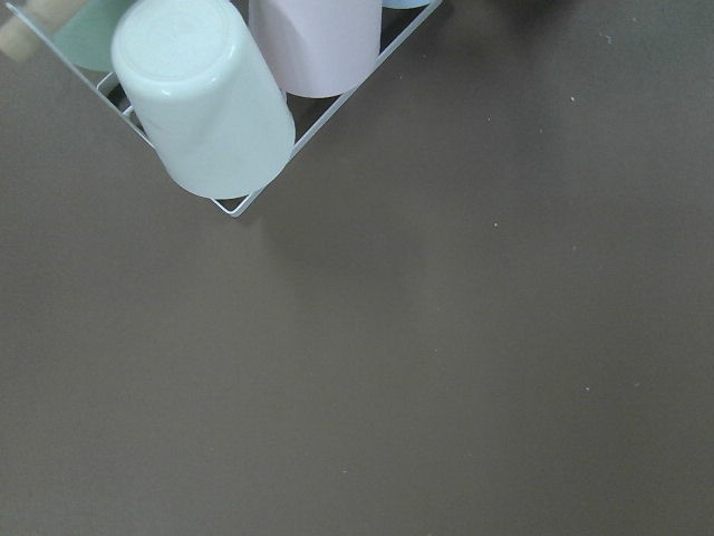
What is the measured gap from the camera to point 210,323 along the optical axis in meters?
0.361

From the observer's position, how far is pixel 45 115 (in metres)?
0.367

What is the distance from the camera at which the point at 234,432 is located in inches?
14.06

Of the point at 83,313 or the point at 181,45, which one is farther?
the point at 83,313

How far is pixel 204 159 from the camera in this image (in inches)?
9.71

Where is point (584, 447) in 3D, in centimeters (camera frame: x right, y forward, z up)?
(15.9, 36.4, -12.4)

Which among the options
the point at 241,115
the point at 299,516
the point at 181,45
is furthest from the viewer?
the point at 299,516

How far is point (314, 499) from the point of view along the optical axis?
0.356 metres

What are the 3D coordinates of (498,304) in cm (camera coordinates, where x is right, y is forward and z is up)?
(10.0, 36.9, -2.4)

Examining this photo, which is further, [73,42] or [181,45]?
[73,42]

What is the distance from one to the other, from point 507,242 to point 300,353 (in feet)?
0.545

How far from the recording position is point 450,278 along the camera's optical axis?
369mm

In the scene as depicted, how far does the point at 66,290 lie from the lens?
1.180 feet

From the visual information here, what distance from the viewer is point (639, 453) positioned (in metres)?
0.365

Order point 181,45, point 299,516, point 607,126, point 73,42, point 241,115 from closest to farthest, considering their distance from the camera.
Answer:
point 181,45, point 241,115, point 73,42, point 299,516, point 607,126

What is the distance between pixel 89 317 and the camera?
359 mm

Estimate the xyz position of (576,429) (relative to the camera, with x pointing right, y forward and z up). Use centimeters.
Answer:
(15.4, 36.5, -11.1)

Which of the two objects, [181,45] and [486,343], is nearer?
[181,45]

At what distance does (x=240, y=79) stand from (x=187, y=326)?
19.7 cm

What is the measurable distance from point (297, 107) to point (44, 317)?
0.752 feet

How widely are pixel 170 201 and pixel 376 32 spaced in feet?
0.609

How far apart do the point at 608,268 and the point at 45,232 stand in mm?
399

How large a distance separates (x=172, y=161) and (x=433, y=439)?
0.247m
